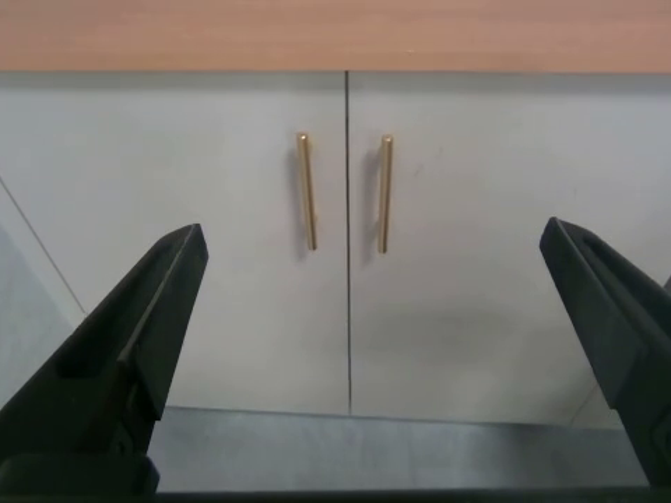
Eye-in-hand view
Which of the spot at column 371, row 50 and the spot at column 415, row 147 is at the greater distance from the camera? the spot at column 415, row 147
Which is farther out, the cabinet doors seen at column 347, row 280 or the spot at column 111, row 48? the cabinet doors seen at column 347, row 280
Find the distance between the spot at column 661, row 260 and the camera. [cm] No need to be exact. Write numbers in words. fifty centimetres
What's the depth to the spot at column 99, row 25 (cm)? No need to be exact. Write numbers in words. thirty-eight centimetres
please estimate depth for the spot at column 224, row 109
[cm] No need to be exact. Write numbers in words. forty centimetres
